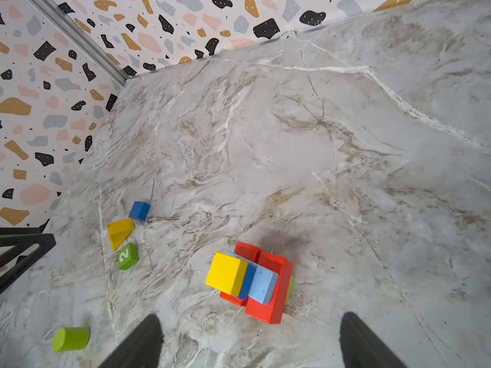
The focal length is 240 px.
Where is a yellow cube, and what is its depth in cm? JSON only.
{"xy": [229, 268], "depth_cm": 21.4}
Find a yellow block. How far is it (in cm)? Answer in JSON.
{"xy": [119, 230], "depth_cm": 42.7}
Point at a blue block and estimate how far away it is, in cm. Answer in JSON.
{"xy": [264, 282], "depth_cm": 22.5}
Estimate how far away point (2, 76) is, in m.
0.567
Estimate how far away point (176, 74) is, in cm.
61.4
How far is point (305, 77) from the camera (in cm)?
40.1
